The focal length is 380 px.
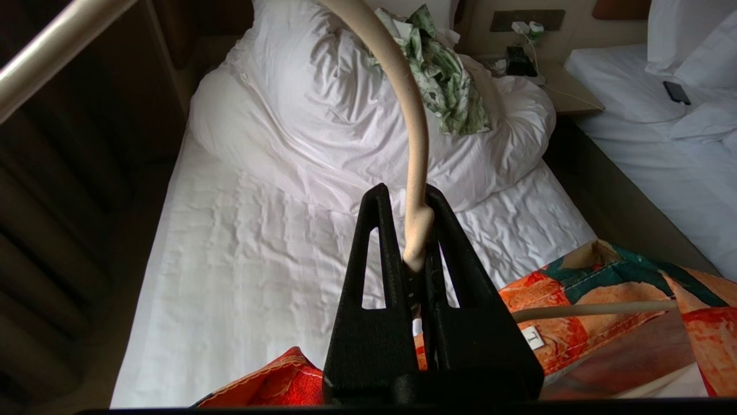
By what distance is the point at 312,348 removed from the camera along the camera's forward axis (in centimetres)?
78.2

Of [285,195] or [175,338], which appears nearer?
[175,338]

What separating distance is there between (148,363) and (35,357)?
80.5 centimetres

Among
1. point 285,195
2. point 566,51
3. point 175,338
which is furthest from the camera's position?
point 566,51

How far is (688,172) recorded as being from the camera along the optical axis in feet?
4.341

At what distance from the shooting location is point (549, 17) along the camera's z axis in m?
1.812

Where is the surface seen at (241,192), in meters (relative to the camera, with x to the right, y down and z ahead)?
(-0.369, -0.057, 1.088)

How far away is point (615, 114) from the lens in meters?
1.625

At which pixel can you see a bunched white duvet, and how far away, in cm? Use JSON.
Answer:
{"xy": [323, 104], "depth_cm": 88.8}

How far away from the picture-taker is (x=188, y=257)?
92.9cm

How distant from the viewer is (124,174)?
1.824m

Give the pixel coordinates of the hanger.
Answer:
(416, 144)

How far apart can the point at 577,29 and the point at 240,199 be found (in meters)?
1.890

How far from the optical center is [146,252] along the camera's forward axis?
1639mm

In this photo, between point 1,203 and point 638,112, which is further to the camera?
point 638,112

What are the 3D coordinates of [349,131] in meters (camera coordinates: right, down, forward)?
(-0.046, -0.200, 0.929)

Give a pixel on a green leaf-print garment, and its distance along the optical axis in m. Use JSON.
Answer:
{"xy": [443, 81], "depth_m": 0.951}

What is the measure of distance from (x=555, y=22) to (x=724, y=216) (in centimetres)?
116.9

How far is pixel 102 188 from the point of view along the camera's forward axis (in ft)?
5.425

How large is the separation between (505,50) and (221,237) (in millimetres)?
1655
